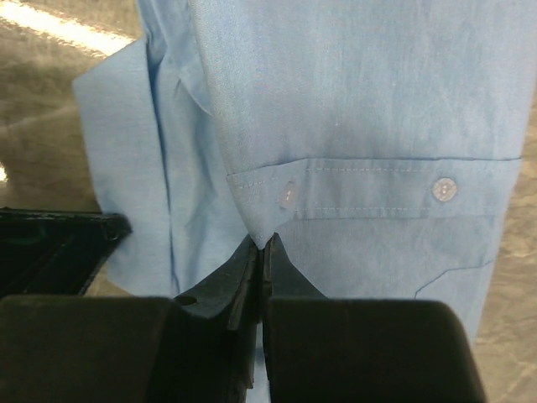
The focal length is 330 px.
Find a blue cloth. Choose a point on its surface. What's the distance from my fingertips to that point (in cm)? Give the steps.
Where the fingertips would meet: pixel (263, 240), depth ≈ 14.9 cm
Blue cloth: pixel (325, 123), depth ≈ 19.4 cm
Ahead = object depth - fingertip depth = 19.4 - 14.9 = 4.5 cm
Right of the fingertips ≈ 3.5 cm
Down from the fingertips ≈ -6.3 cm
Straight-line distance = sqrt(ahead^2 + right^2 + down^2) = sqrt(4.5^2 + 3.5^2 + (-6.3)^2) = 8.5 cm
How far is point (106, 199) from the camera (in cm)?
19.1
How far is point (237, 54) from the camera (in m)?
0.164
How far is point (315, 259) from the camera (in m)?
0.216
